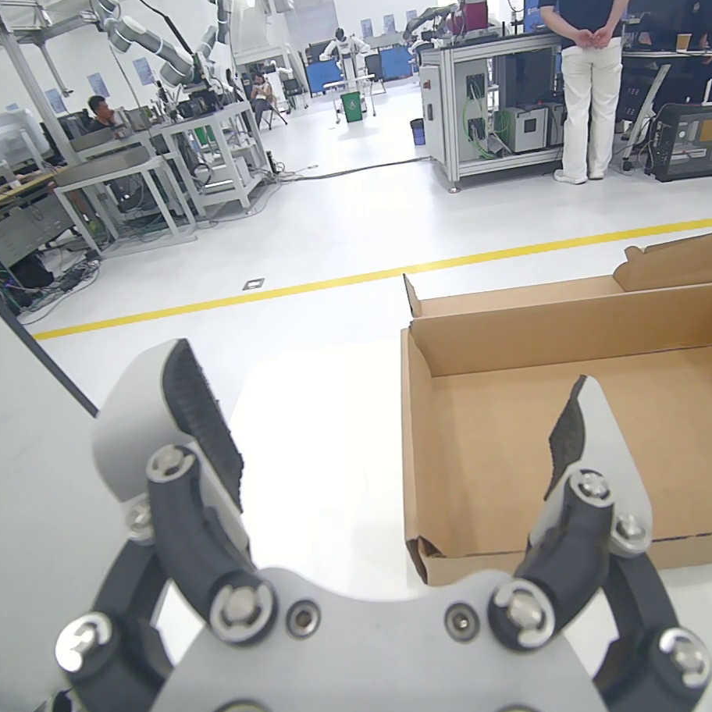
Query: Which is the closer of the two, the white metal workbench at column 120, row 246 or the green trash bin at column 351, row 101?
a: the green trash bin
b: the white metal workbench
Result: b: the white metal workbench
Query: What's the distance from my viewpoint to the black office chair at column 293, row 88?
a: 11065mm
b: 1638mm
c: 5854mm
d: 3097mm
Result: c: 5854mm
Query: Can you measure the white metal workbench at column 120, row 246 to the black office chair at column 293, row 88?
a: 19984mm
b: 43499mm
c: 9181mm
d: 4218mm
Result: d: 4218mm
